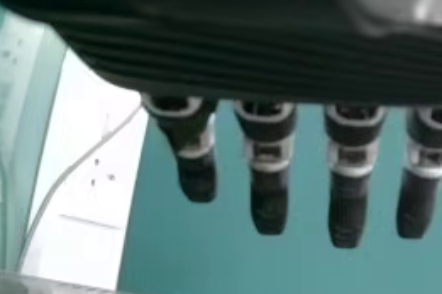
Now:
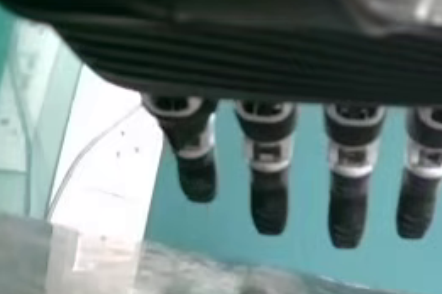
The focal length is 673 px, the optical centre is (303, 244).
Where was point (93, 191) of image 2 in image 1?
[69, 217]
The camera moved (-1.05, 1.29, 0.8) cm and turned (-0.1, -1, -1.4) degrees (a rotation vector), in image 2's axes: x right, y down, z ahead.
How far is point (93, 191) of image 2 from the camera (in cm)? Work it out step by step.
In image 1: (69, 217)
Lens distortion: too large to triangulate
Depth: about 43.0 cm
